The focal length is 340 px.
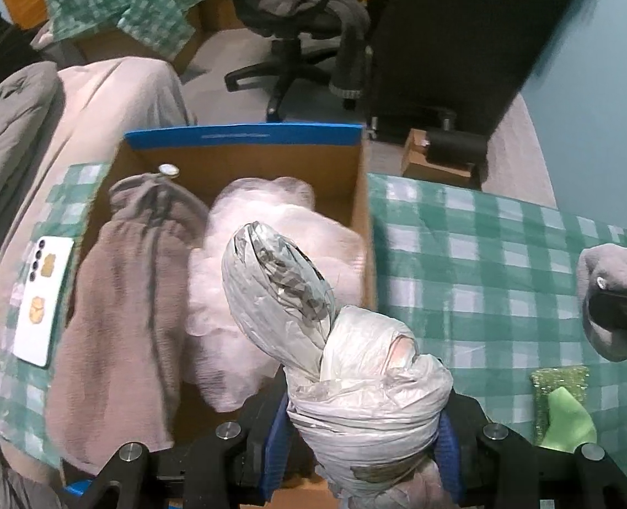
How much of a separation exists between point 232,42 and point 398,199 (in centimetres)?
176.7

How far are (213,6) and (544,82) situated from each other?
1.714m

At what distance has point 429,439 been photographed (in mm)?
78

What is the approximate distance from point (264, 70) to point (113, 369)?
1.446 m

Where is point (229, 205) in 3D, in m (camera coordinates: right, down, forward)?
(-0.060, -0.035, 0.234)

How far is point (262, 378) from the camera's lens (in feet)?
0.658

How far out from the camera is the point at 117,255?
20.3 cm

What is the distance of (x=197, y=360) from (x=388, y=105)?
1117 mm

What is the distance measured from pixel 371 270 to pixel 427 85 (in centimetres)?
98.9

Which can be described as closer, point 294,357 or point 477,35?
point 294,357

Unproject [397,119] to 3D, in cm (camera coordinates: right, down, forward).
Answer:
(29.8, -50.6, 115.6)

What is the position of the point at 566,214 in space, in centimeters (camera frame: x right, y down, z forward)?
(34.0, -6.2, 36.4)

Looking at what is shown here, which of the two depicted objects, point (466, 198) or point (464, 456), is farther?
point (466, 198)

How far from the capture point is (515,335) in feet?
0.999

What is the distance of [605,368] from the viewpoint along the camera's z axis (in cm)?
28.1

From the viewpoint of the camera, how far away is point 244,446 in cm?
7.2

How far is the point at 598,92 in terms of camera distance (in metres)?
0.498

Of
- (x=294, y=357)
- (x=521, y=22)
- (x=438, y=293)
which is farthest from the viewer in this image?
(x=521, y=22)

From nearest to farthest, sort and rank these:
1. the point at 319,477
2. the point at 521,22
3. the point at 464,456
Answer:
the point at 464,456, the point at 319,477, the point at 521,22

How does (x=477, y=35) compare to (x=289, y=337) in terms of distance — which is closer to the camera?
(x=289, y=337)

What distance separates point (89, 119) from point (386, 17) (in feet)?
2.894

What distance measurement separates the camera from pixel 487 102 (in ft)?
3.151

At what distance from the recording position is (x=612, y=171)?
484 mm
